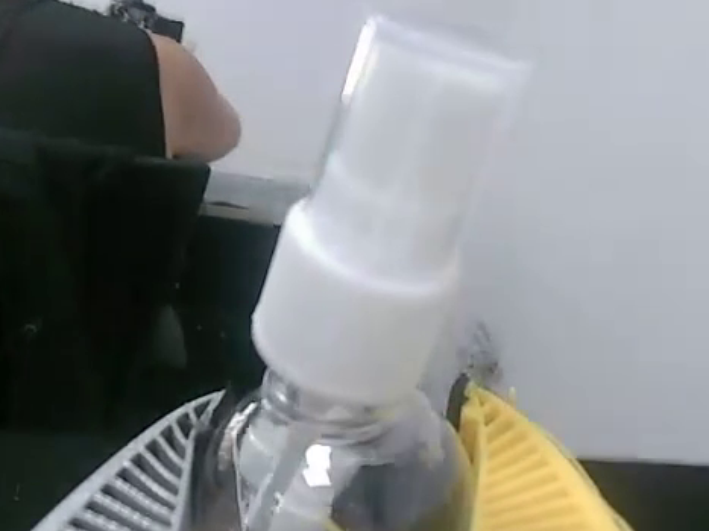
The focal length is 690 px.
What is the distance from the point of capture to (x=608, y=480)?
1.772ft

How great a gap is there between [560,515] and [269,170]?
1900 mm

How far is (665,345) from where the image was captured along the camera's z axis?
3.447 feet

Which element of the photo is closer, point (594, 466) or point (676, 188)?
point (594, 466)

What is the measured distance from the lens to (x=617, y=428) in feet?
3.68

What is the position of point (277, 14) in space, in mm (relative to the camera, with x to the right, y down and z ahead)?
(-207, -671, 1863)

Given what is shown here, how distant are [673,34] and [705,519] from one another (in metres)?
0.83

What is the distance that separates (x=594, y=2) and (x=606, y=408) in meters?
0.72

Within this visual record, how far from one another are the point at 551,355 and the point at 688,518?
808mm

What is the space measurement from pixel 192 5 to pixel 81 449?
167.2 cm

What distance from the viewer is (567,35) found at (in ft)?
4.38

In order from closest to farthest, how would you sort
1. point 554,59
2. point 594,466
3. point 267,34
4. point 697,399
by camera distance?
point 594,466 → point 697,399 → point 554,59 → point 267,34

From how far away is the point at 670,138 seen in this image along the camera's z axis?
3.542ft

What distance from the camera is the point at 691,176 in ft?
3.40

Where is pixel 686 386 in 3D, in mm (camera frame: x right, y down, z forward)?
(474, 172, 1006)

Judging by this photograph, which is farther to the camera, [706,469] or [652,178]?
[652,178]

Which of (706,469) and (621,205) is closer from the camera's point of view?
(706,469)

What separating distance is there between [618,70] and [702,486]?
83.4 cm

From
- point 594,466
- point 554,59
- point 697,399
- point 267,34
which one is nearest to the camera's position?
point 594,466

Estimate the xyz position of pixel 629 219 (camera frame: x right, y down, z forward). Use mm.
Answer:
(444, -75, 1142)

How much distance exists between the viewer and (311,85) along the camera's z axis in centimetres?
188.8

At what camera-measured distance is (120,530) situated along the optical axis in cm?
9.0

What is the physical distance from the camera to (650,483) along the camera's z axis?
1.790 ft
